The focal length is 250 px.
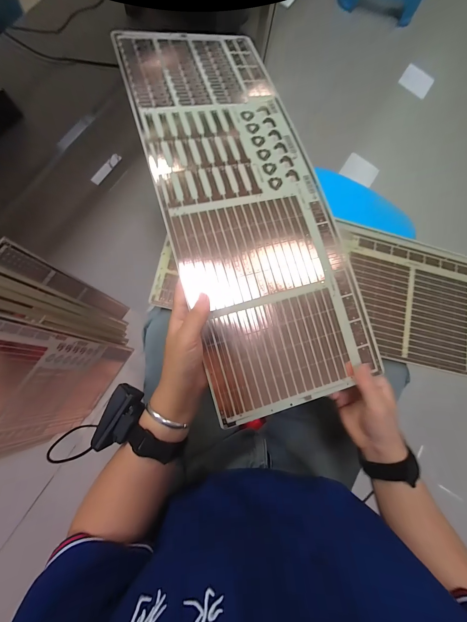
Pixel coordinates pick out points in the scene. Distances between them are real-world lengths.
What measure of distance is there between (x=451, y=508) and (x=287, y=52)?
7.892 ft

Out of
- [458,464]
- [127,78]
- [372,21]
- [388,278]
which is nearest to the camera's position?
[127,78]

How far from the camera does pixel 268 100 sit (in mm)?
367

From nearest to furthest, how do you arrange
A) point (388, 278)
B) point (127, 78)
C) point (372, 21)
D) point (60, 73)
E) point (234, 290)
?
point (234, 290) → point (127, 78) → point (388, 278) → point (60, 73) → point (372, 21)

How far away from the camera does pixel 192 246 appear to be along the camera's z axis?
0.291m

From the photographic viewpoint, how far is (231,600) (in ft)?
0.545

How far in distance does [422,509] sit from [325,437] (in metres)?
0.184

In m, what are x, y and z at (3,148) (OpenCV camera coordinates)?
(-0.804, -0.567, 0.871)

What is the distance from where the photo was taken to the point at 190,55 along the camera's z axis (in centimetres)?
36.9

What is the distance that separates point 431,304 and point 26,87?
1.319m

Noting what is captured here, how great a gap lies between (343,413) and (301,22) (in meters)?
1.644

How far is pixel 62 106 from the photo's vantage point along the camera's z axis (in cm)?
92.8

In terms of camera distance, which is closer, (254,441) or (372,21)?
(254,441)

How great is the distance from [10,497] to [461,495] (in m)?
2.314

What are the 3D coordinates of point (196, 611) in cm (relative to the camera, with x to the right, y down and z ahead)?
(-2.4, 19.4, 16.1)

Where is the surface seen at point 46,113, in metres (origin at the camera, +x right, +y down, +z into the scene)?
(-0.676, -0.715, 0.903)

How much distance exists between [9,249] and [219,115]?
15.29 inches

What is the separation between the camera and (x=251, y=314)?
0.295 metres

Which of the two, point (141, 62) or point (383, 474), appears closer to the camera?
point (383, 474)

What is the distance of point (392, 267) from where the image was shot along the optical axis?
44.9 cm

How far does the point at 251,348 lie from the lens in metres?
0.295

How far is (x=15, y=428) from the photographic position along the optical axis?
0.533 meters

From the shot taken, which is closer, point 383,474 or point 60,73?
point 383,474
